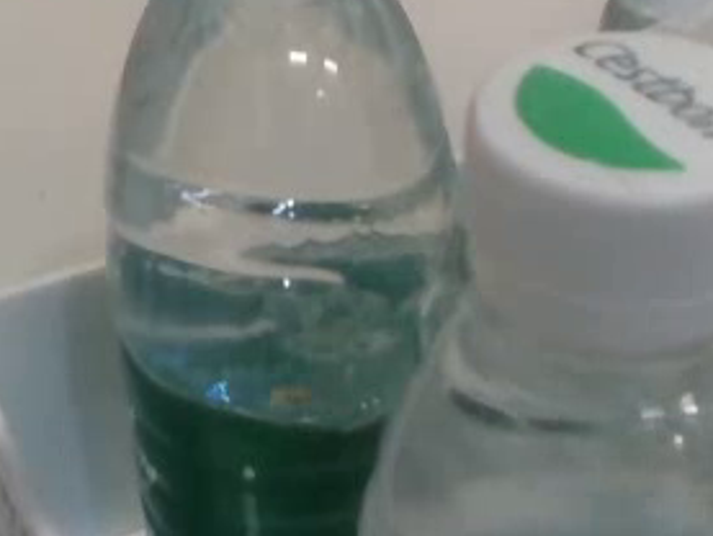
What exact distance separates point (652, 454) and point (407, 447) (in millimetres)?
29

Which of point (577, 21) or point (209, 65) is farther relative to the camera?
point (577, 21)

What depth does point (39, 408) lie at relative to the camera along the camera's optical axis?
324 millimetres

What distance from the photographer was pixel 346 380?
9.83 inches

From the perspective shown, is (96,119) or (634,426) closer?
(634,426)

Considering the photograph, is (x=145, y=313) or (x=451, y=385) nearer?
(x=451, y=385)

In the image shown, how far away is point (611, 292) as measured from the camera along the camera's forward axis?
0.142 metres

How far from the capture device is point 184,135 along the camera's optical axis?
232 mm

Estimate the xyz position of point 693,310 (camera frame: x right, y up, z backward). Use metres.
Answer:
(0.031, -0.004, -0.144)

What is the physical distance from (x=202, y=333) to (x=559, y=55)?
0.340 feet

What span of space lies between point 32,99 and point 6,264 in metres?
0.094

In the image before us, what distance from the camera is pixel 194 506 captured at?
0.269 meters

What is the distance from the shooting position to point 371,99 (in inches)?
9.30

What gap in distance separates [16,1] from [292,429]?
1.208ft

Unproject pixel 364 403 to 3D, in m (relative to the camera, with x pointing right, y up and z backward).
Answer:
(0.001, -0.022, -0.254)

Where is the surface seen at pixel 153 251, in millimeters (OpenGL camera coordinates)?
(-32, 3, -242)

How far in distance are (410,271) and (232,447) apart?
0.137 ft

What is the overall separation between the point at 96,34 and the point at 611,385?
438 mm

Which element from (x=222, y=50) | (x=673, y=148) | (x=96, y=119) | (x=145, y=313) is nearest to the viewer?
(x=673, y=148)

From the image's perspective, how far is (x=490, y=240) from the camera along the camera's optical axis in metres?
0.147

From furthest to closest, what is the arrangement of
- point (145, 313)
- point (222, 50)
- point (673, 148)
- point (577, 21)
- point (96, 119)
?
point (577, 21) > point (96, 119) > point (145, 313) > point (222, 50) > point (673, 148)

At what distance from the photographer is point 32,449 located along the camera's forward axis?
1.081ft

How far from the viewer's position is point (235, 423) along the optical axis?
0.253m
